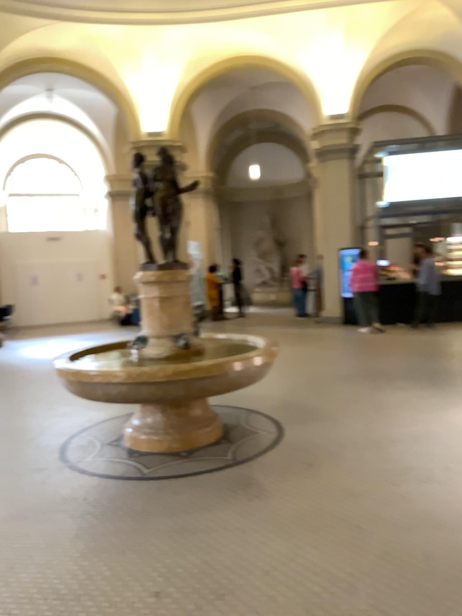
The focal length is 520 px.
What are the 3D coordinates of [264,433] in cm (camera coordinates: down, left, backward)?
(110, -28, -449)

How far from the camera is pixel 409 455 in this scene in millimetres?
3877

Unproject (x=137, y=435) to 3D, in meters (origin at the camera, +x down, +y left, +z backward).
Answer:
(1.07, 0.79, -4.30)

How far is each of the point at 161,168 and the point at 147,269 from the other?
904 millimetres

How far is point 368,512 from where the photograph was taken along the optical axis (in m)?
3.03

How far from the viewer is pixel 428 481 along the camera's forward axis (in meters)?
3.42

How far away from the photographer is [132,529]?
2.99 meters

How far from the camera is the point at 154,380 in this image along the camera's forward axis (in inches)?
145

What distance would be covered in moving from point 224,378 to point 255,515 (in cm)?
106

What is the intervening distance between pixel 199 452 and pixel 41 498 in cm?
122

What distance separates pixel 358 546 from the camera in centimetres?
269

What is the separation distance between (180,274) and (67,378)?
50.1 inches

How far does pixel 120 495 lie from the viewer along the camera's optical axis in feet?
11.3

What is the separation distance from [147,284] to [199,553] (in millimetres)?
2348

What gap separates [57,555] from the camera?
109 inches

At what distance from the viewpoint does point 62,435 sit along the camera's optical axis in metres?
4.80

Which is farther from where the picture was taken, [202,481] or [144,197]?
[144,197]

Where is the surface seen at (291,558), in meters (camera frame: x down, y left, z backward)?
(1.27, -0.30, -2.61)

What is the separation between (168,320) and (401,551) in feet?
8.41
